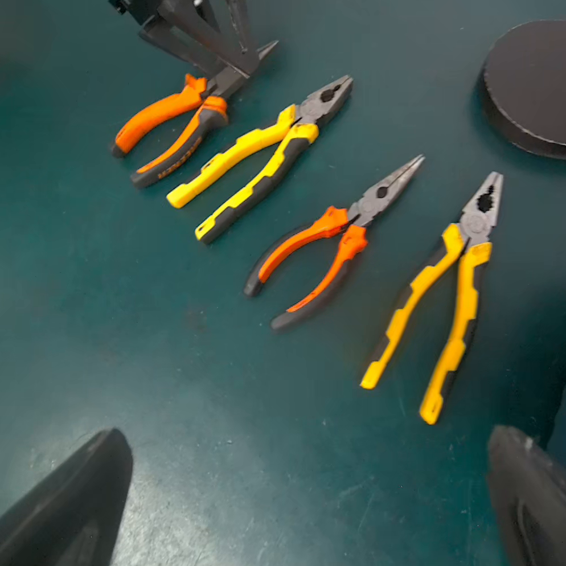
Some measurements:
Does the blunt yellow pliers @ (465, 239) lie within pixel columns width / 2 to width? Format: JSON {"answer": "yes"}
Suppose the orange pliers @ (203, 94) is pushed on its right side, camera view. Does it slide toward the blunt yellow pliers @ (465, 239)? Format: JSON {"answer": "no"}
